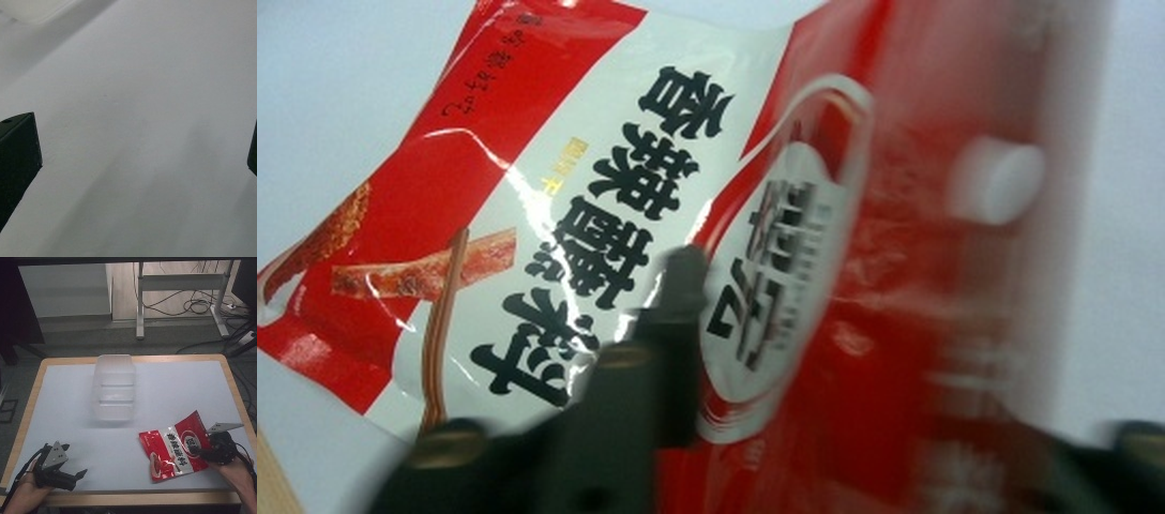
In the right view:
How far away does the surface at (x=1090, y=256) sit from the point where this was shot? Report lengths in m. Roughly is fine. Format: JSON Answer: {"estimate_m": 0.11}
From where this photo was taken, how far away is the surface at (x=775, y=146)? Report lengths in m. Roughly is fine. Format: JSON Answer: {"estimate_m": 0.12}
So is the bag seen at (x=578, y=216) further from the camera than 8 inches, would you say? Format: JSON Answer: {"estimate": false}
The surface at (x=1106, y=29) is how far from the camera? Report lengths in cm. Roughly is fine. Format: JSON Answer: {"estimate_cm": 13}
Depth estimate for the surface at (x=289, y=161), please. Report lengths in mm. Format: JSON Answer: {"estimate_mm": 190}
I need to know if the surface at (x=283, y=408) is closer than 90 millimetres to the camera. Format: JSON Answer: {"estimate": false}
